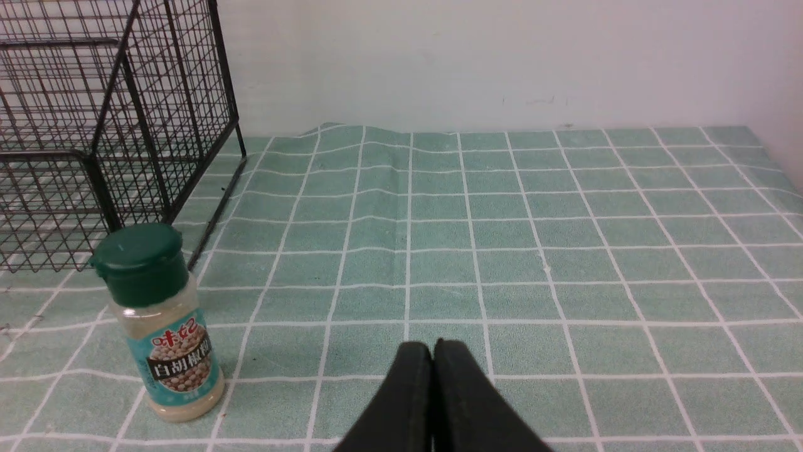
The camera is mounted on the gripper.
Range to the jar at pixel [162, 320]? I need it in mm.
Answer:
about 266 millimetres
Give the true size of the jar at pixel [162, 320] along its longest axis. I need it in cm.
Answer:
about 10.7 centimetres
